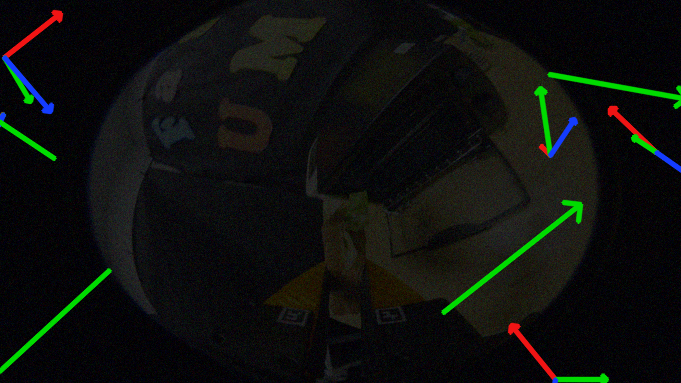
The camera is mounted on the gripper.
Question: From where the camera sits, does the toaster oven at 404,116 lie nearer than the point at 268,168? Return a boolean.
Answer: True

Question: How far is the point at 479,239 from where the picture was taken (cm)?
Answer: 20.6 cm.

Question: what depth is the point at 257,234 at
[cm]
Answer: 87.8 cm.

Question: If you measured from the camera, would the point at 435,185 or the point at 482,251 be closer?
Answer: The point at 482,251.

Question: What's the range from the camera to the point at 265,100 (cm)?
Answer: 52.0 cm.

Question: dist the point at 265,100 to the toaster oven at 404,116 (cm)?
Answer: 60.2 cm.

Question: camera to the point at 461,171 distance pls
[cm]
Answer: 25.4 cm.

